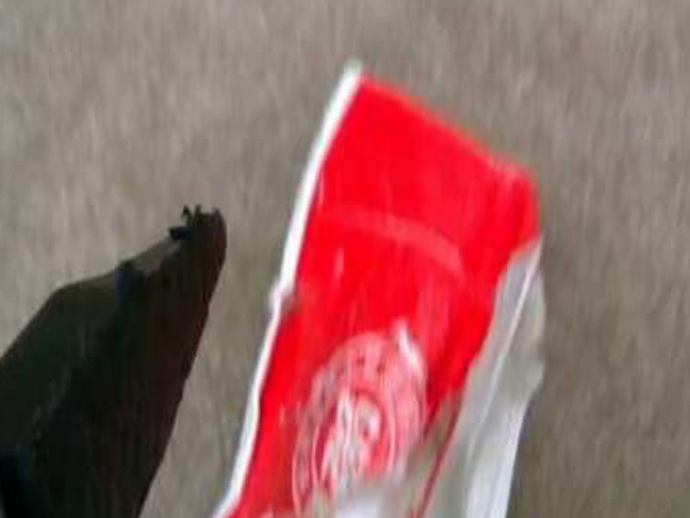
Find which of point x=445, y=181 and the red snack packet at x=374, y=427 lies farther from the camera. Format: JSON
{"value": "point x=445, y=181"}

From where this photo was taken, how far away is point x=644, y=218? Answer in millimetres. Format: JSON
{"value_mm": 222}

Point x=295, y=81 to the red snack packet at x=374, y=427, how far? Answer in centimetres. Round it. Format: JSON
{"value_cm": 11}

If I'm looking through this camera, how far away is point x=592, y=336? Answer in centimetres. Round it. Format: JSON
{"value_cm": 21}

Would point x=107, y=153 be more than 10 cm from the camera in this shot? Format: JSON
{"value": true}

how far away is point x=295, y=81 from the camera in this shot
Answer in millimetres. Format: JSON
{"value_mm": 243}

